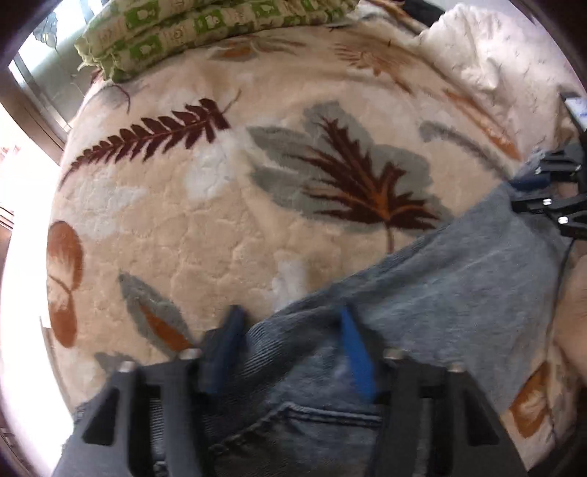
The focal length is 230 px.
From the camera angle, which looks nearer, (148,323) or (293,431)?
(293,431)

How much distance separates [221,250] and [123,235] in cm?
7.9

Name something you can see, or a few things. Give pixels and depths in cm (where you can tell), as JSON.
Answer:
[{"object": "back pocket", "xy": [312, 432], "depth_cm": 8.9}, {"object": "bright floor", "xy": [22, 205]}, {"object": "leaf-patterned bedspread", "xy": [234, 219], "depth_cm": 13.2}, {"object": "green-and-white folded quilt", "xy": [206, 26]}]

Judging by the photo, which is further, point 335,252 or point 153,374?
point 335,252

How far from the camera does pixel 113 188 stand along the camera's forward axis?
0.138m

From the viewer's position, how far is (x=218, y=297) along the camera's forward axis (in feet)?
0.391

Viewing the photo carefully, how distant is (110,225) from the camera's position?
0.425ft

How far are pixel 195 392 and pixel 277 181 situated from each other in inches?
4.94

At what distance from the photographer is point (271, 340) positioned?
0.104 m

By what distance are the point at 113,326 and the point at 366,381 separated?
0.497 ft

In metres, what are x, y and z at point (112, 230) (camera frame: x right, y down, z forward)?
(-0.132, -0.016, 0.128)

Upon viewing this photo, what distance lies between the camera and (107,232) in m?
0.128

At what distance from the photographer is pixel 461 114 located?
18.6 centimetres

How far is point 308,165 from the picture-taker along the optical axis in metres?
0.147

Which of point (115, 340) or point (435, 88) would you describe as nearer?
point (115, 340)

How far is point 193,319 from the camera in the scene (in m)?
0.115

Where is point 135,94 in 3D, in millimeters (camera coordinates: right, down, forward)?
(-187, -190, 172)

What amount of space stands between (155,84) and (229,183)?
0.638ft
